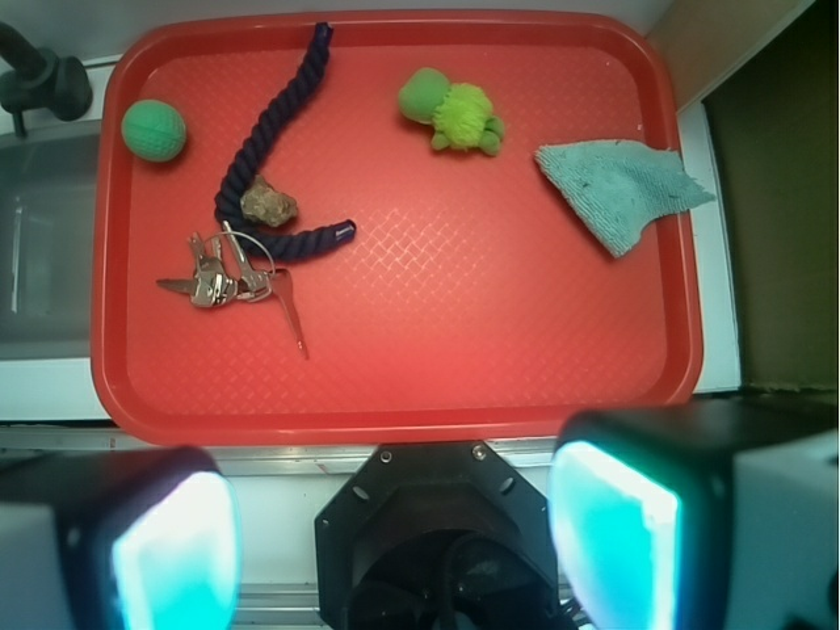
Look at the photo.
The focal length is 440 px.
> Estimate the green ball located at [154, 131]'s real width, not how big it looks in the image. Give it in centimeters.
Looks like 4.4 centimeters.
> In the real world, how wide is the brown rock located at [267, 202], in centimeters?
3.2 centimeters or so.
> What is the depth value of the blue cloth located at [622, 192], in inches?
Maybe 11.5 inches.
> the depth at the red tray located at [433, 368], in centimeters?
About 29.9 centimeters from the camera.
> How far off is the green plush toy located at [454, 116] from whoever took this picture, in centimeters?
The camera is 28.1 centimeters from the green plush toy located at [454, 116].
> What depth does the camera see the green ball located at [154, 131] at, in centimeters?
Somewhere near 28.1 centimeters.
